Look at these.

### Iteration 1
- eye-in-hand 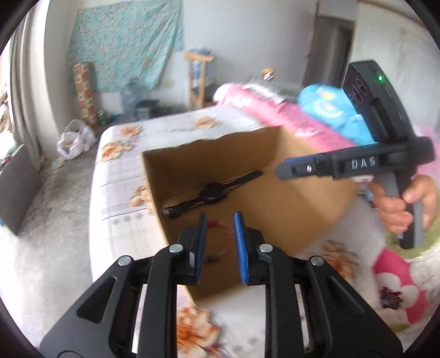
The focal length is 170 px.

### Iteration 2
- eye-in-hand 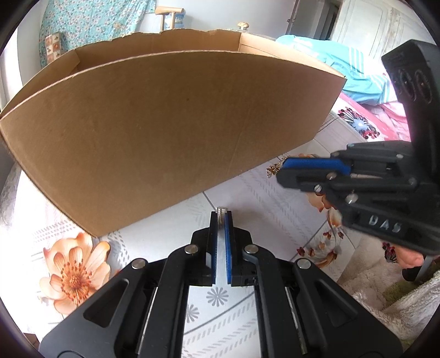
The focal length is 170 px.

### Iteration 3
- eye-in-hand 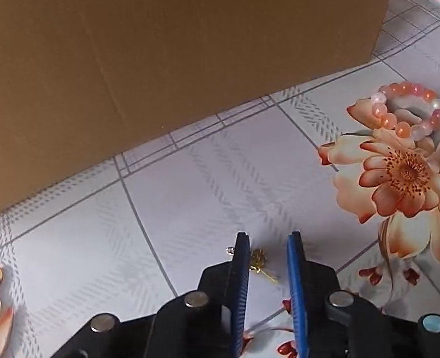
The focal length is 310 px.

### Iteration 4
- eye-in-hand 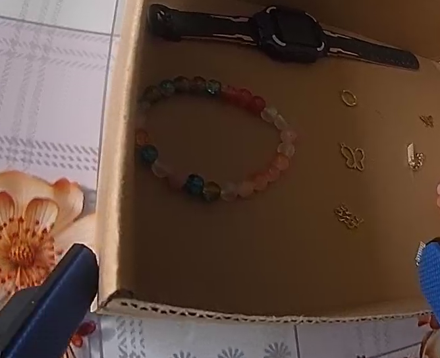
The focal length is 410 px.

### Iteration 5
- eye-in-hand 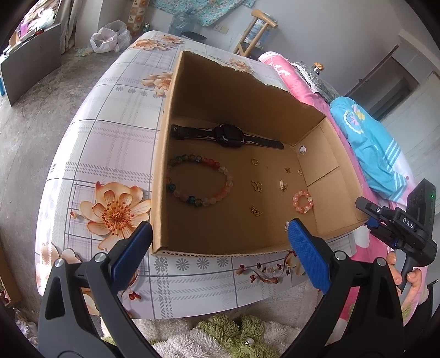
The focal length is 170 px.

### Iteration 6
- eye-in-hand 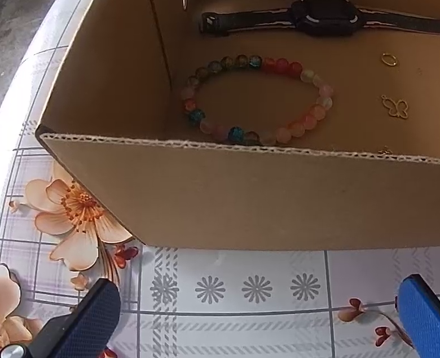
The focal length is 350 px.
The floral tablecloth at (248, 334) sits 16.0 centimetres from the camera.
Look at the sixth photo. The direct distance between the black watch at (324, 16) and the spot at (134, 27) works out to 15.4 centimetres.
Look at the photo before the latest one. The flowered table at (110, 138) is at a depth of 18.8 centimetres.
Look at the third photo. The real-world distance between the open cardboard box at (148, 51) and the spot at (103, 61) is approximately 2.0 centimetres.
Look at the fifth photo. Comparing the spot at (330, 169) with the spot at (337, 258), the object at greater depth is the spot at (330, 169).
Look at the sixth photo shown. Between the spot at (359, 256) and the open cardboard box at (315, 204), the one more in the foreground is the open cardboard box at (315, 204).
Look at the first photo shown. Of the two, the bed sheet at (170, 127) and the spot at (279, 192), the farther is the bed sheet at (170, 127).
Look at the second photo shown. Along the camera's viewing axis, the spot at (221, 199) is 14.5 centimetres out.
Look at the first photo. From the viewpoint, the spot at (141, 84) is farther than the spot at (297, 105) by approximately 75.3 centimetres.
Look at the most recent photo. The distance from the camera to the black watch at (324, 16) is 23.2 centimetres.
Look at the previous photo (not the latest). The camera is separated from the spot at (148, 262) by 15.0 centimetres.
